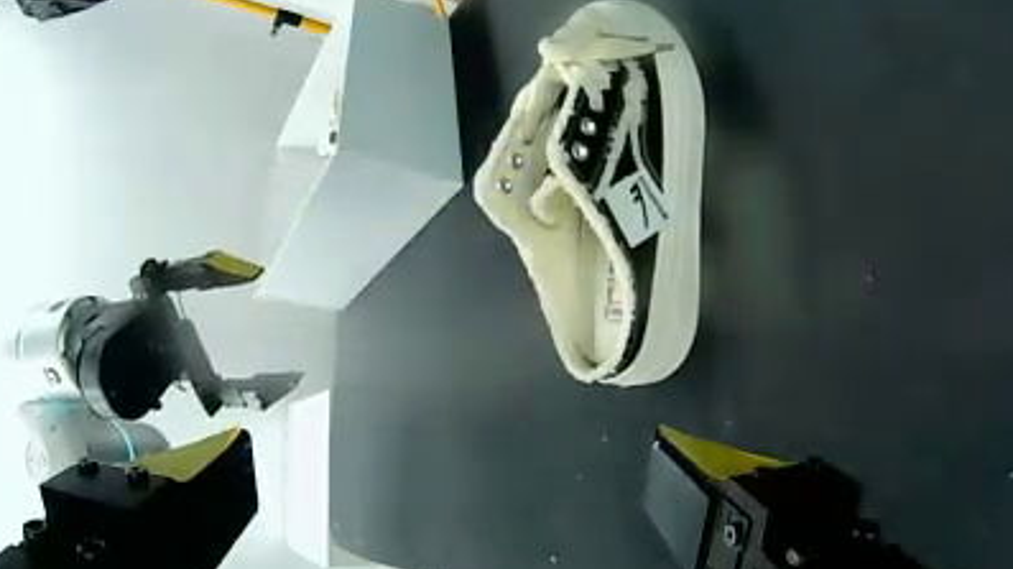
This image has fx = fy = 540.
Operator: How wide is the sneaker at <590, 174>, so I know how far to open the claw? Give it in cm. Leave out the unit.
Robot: 13.5
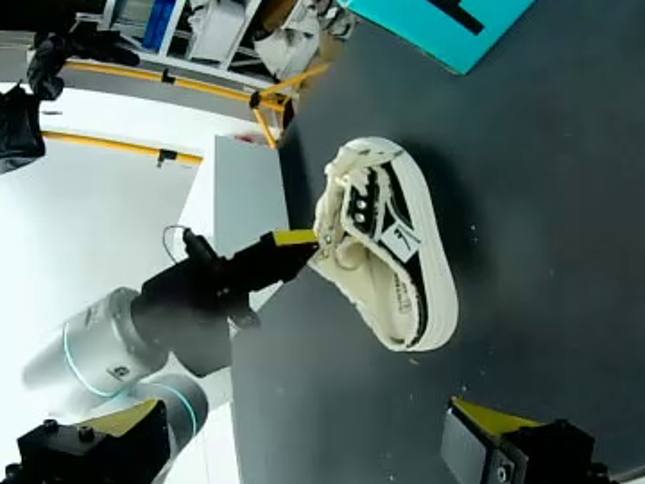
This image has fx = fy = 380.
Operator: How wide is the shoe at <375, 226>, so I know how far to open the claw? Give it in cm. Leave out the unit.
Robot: 12.8
